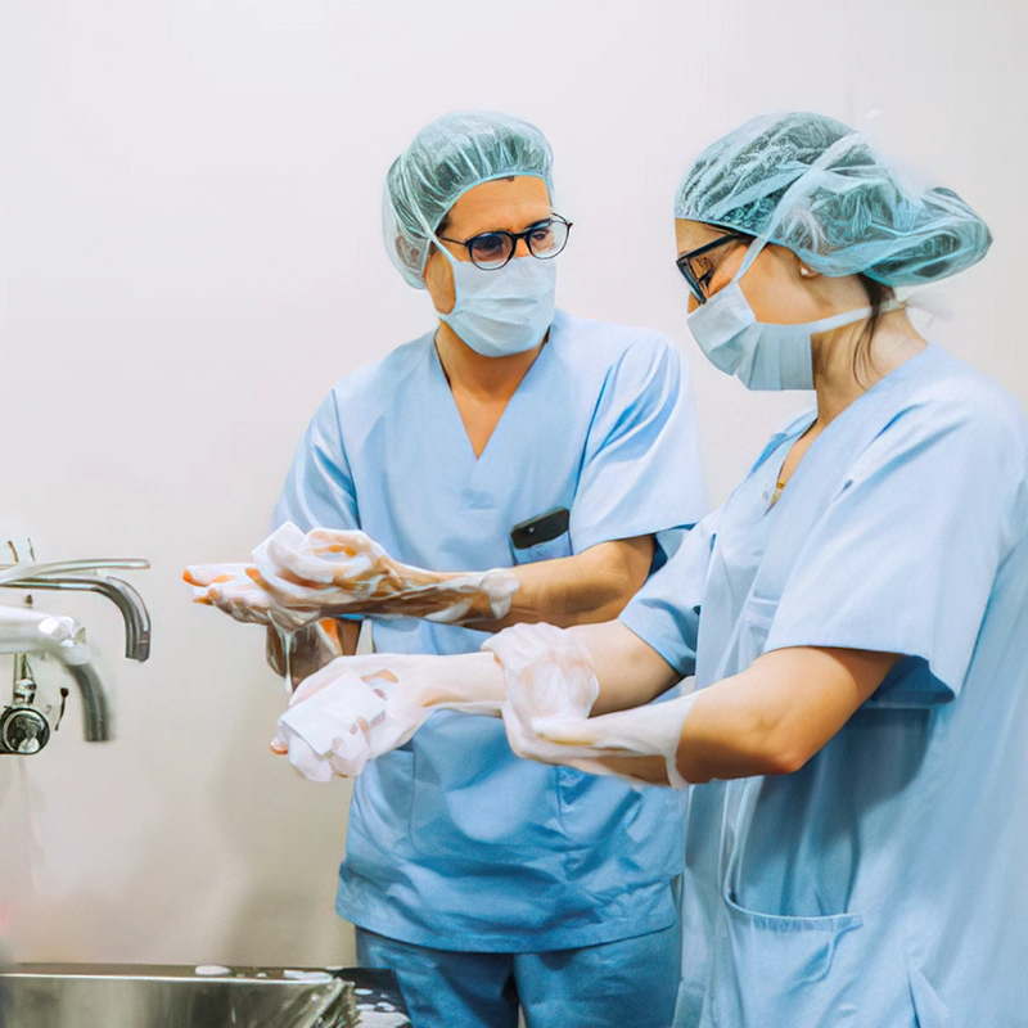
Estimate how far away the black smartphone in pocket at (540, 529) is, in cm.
157.5
